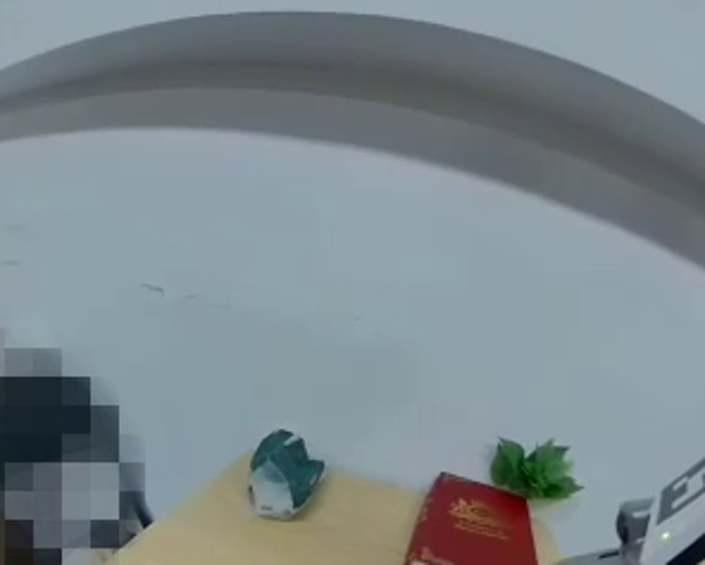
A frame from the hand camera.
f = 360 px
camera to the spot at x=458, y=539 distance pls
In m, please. Roughly 0.390m
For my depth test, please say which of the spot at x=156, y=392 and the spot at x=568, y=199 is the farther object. The spot at x=156, y=392
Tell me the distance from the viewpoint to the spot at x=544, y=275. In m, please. Roughly 0.594m
